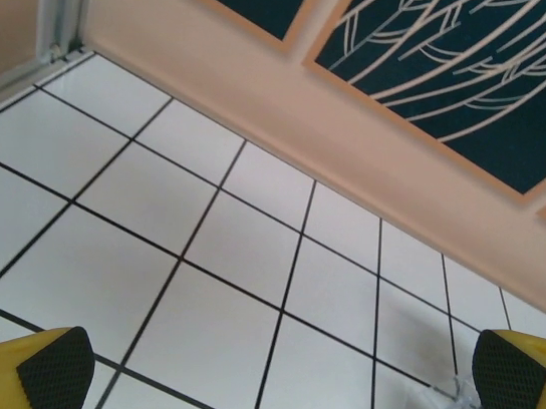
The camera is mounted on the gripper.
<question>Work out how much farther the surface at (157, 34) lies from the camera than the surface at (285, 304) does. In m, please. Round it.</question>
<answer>approximately 0.10 meters</answer>
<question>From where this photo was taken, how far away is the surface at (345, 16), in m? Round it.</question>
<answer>approximately 0.41 meters</answer>
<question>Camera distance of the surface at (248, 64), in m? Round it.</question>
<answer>approximately 0.46 meters</answer>
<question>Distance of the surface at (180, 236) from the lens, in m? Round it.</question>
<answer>approximately 0.35 meters</answer>
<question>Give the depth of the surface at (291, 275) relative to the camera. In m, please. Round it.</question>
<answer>approximately 0.38 meters</answer>
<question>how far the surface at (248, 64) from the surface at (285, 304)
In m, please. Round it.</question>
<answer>approximately 0.28 meters</answer>
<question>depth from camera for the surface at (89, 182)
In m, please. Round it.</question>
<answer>approximately 0.34 meters</answer>
